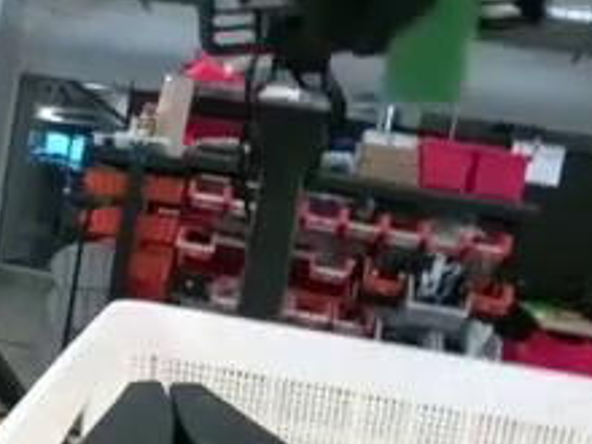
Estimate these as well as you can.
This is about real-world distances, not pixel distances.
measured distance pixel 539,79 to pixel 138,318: 13 ft
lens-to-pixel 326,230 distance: 7 ft
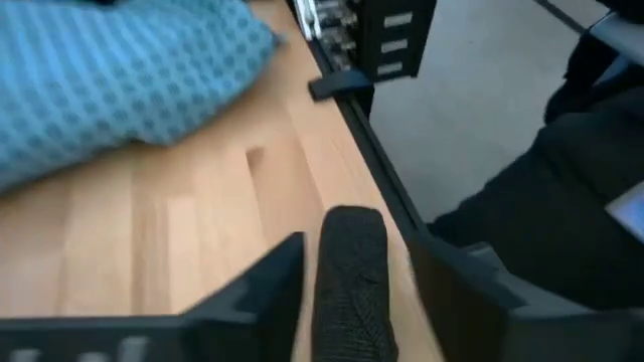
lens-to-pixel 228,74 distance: 1 ft
